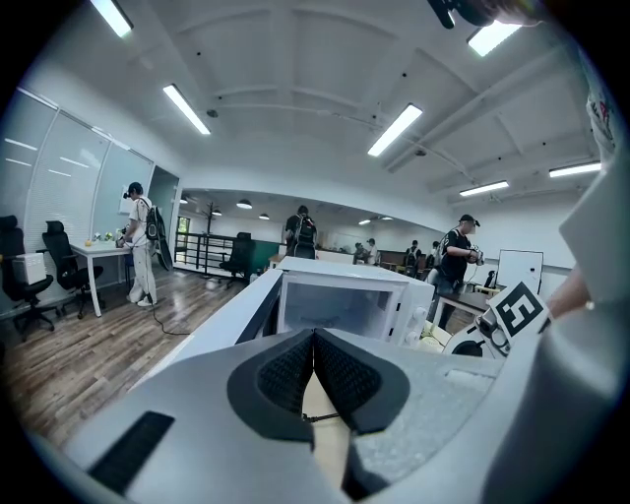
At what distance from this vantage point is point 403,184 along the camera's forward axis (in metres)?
3.604

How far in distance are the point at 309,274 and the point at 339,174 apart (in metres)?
3.642

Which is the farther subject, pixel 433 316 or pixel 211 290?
pixel 211 290

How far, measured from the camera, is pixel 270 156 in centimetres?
311.3

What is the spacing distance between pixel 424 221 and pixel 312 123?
3951mm

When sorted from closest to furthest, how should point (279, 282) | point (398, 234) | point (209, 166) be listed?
point (279, 282), point (209, 166), point (398, 234)

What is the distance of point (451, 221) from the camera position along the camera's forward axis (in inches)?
155.12

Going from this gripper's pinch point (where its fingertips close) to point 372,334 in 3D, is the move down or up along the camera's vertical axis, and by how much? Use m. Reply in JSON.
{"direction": "down", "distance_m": 0.209}

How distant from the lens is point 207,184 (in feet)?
9.766

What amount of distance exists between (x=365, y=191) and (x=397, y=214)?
1057 mm

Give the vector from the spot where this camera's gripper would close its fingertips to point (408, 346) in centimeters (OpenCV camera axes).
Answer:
(26.6, 22.1, 24.5)

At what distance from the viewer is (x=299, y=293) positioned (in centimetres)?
61.0

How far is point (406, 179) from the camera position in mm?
3611

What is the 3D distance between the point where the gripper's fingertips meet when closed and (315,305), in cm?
52.4

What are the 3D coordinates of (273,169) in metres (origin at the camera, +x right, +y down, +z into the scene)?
(-0.974, -1.949, 3.153)

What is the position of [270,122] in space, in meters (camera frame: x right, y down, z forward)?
(-1.012, -2.967, 2.667)

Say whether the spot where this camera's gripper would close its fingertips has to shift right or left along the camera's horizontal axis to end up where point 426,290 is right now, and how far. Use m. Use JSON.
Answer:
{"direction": "right", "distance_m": 0.304}

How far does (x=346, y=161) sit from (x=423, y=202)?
2.578 metres

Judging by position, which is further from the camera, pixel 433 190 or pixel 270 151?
pixel 433 190

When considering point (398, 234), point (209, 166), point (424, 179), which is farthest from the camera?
point (398, 234)

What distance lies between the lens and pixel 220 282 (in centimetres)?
310.9

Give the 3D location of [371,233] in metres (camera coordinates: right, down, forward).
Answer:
(2.004, -0.679, 5.049)

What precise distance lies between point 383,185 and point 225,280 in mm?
4675

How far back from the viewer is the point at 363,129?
253.8 cm

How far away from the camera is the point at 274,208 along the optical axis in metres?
4.986

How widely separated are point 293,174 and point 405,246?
437.6 cm

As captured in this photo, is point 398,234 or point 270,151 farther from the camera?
point 398,234
